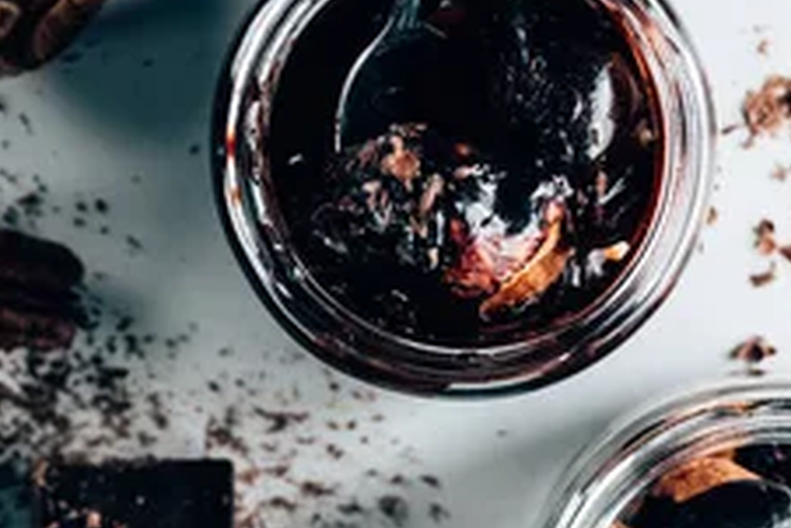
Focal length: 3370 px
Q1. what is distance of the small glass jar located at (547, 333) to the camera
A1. It's about 511 mm away.

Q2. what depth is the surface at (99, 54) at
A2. It's about 547 mm away.

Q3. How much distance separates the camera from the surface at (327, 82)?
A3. 520 mm from the camera.

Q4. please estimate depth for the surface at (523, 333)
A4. The surface at (523, 333) sits about 511 mm away.

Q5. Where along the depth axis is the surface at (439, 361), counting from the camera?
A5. Depth: 509 mm.

